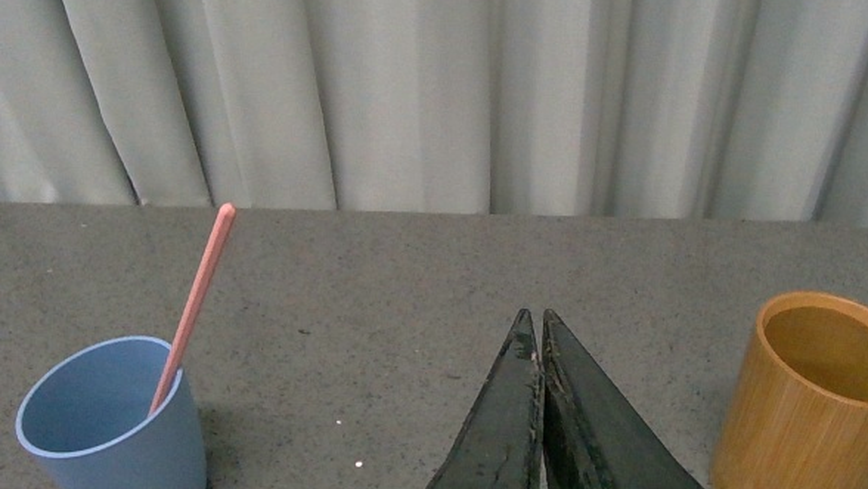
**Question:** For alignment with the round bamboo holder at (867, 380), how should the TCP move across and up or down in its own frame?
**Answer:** 21.4 centimeters right and 18.7 centimeters down.

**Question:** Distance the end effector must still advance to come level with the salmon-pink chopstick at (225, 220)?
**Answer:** Roughly 15.7 centimeters ahead of the tips.

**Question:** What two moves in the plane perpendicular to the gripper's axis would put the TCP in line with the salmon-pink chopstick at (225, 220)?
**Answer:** Move 12.6 centimeters left and 8.1 centimeters down.

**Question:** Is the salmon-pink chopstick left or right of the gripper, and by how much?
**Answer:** For the salmon-pink chopstick: 12.6 centimeters left.

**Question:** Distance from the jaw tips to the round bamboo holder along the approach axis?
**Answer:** That'd be 15.6 centimeters.

